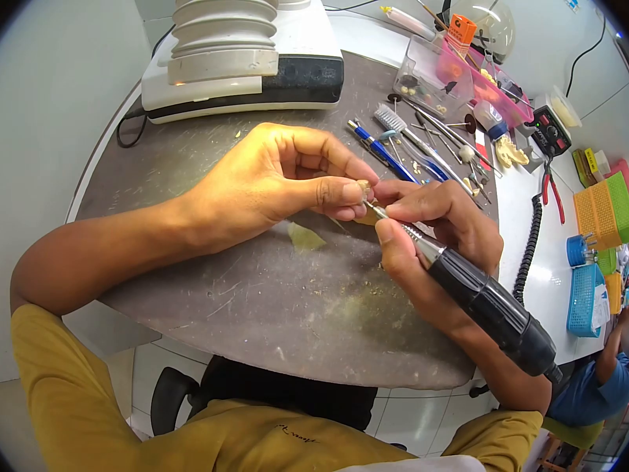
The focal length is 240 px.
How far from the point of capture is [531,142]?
0.297 meters

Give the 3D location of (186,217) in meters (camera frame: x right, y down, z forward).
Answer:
(-0.076, -0.012, 0.129)

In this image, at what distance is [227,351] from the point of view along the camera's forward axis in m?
0.170

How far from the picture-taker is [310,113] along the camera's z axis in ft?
0.762

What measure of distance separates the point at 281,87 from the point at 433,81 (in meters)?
0.249

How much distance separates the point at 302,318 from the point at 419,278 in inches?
3.90

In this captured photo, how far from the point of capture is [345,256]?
0.203m

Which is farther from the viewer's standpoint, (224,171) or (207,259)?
(207,259)

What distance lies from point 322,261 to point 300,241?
25 millimetres

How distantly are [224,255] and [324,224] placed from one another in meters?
0.087

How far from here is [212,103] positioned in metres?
0.183

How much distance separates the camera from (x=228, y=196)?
13.2 centimetres

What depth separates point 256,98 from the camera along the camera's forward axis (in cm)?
18.6

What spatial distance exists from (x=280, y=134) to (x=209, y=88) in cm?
9.7

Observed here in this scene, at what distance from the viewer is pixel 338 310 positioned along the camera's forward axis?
0.191m

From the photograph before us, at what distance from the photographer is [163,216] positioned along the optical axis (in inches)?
5.08

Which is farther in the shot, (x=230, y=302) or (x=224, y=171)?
(x=230, y=302)

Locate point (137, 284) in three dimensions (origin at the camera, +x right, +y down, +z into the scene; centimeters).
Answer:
(-15.7, 4.1, 16.8)

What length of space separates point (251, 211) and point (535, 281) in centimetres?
39.0

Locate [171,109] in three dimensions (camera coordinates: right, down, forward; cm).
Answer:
(-13.5, -12.2, 17.8)
